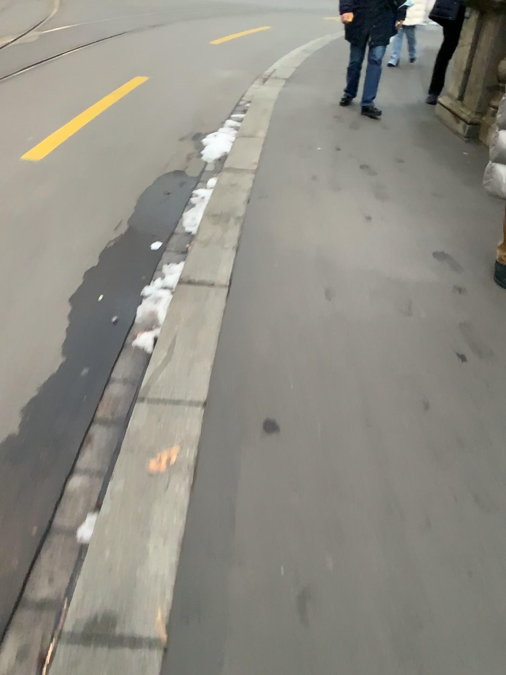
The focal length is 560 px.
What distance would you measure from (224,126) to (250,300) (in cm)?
293

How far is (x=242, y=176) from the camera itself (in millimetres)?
3754

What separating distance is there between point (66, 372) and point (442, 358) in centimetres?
147

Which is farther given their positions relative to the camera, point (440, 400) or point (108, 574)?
point (440, 400)

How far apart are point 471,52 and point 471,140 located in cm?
67

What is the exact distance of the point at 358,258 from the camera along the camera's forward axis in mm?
2848

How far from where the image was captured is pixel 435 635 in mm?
1294

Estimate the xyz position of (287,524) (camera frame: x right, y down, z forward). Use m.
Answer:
(0.10, 0.53, 1.53)

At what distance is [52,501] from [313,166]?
305 centimetres

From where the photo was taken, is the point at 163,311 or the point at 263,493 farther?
the point at 163,311

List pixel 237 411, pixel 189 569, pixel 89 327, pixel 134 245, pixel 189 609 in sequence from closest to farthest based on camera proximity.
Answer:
pixel 189 609 < pixel 189 569 < pixel 237 411 < pixel 89 327 < pixel 134 245

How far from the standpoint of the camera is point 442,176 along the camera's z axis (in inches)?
155

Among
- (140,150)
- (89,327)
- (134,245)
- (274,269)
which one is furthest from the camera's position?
(140,150)

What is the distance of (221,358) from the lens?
2121mm

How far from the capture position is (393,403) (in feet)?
6.42

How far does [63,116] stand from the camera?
4.97 m

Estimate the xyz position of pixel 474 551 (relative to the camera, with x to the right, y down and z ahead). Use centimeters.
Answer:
(59, 59, 149)

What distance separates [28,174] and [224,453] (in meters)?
2.95

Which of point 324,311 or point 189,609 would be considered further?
point 324,311

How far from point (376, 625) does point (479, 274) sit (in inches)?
75.6

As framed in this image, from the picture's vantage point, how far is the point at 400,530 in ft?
5.01

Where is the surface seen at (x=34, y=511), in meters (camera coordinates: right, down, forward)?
(-0.64, 0.53, 1.63)

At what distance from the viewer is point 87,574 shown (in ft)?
4.55
